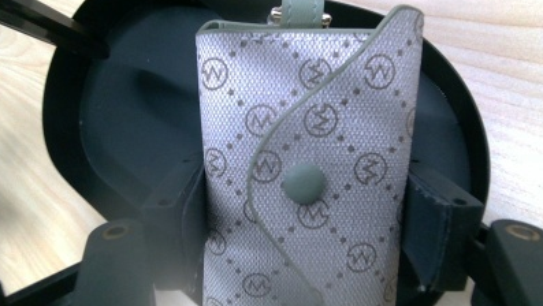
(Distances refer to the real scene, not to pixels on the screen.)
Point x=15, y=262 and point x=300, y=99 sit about 0.32 meters from each other.
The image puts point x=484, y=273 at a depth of 0.06 meters.
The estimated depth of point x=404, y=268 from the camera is 0.11 meters.
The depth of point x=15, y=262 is 0.26 meters.
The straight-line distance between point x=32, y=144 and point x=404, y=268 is 0.33 meters.
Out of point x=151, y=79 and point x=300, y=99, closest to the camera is point x=300, y=99.
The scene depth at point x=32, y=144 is 0.28 meters.
